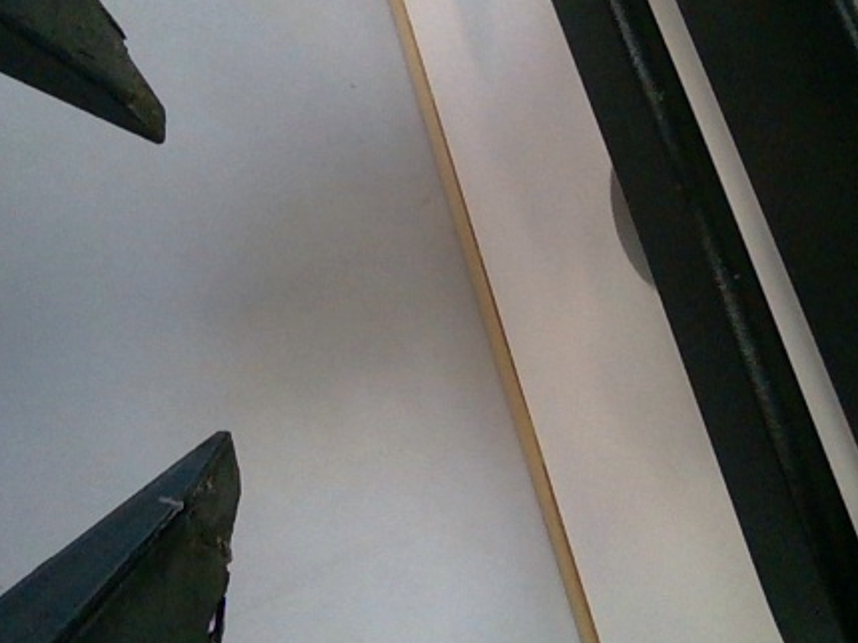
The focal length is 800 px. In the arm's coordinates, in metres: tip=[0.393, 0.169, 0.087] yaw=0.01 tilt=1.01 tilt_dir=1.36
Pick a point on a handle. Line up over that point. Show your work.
Handle: pixel (729, 290)
Where the gripper would land: (337, 563)
Offset right in the image ≈ 0.014 m
Offset up in the image ≈ 0.016 m
Image right, in the arm's axes = (cos(yaw), sin(yaw)) = (cos(0.01), sin(0.01)) = (1.000, 0.010)
Image up, in the arm's axes = (-sin(yaw), cos(yaw)) = (-0.010, 1.000)
Move = offset right × image right + offset up × image up = 0.014 × (1.000, 0.010) + 0.016 × (-0.010, 1.000) = (0.014, 0.016) m
Target = tip + move = (0.393, 0.169) + (0.014, 0.016) = (0.407, 0.185) m
Length of the move = √(0.014² + 0.016²) = 0.021 m
Lined up already (within 0.02 m)? 0.021 ≥ 0.02, so no
